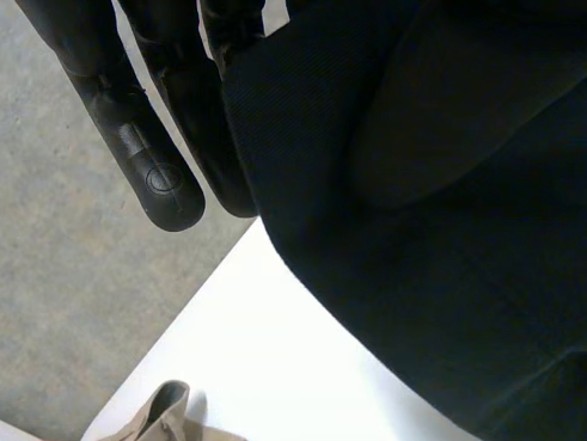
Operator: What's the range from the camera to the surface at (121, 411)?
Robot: Approximately 583 mm.
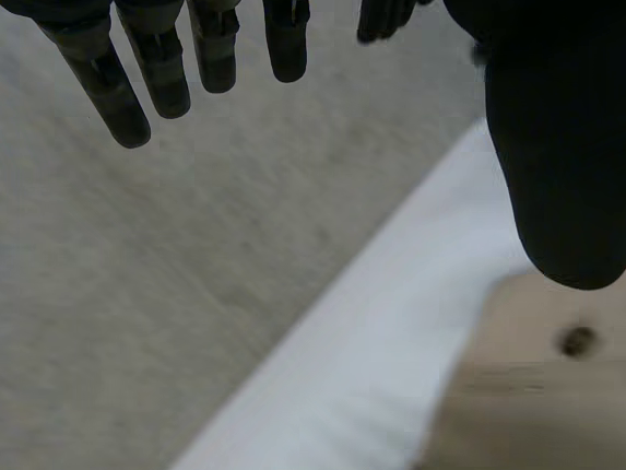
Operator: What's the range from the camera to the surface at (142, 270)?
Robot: Approximately 616 mm.
